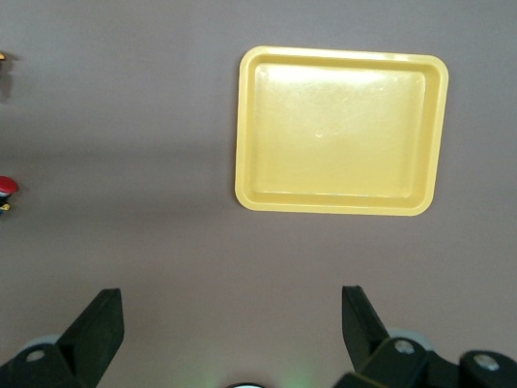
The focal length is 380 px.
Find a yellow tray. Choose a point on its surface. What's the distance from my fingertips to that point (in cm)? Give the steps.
Where the fingertips would meet: pixel (232, 293), depth ≈ 16.4 cm
Yellow tray: pixel (342, 132), depth ≈ 62.7 cm
Forward = object depth - fingertip depth = 62.7 - 16.4 = 46.3 cm
Right of the fingertips ≈ 15.4 cm
Down from the fingertips ≈ -10.2 cm
Distance = sqrt(forward^2 + right^2 + down^2) = sqrt(46.3^2 + 15.4^2 + (-10.2)^2) = 49.8 cm
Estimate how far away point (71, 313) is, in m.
0.672
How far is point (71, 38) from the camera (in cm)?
58.9
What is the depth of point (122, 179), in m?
0.631
